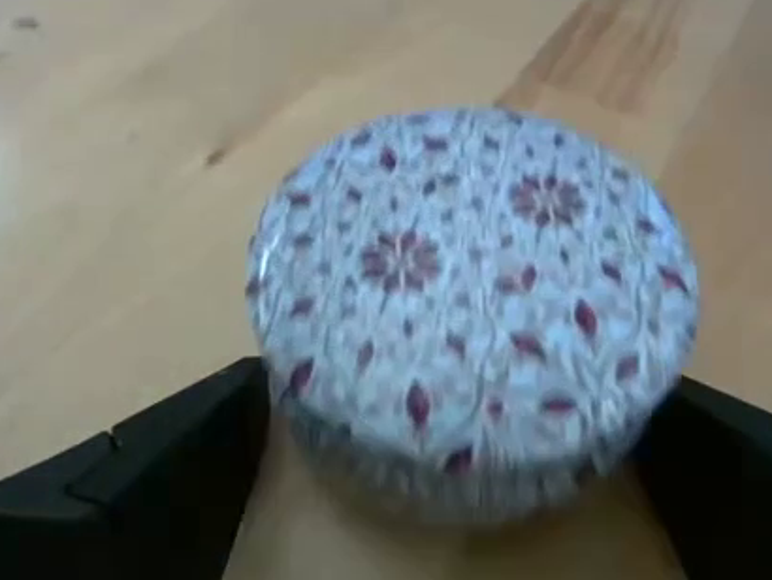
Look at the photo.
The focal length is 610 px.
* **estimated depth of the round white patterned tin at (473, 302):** 7.9cm
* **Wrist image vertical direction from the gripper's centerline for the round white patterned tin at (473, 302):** up
